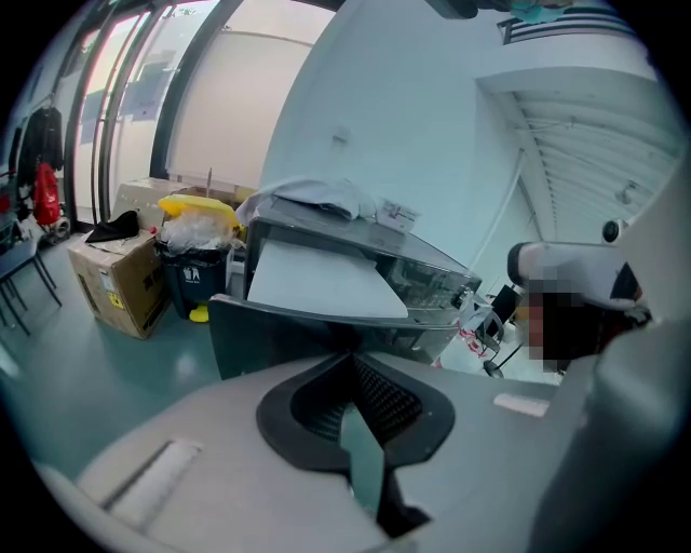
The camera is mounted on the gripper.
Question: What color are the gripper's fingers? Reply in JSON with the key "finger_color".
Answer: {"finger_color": "black"}

Question: Can you tell how far the spot at (314, 284) is from the camera?
Answer: About 154 millimeters.

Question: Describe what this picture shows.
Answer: A wide-angle view past a gripper shows a grey appliance with its front panel open, with a trash bin and cardboard boxes beside it in a bright room with white walls.

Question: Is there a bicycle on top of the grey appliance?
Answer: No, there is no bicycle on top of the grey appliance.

Question: From this vantage point, how far off is pixel (259, 172)?
Answer: Close to 1005 millimeters.

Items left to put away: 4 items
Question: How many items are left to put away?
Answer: 4 items

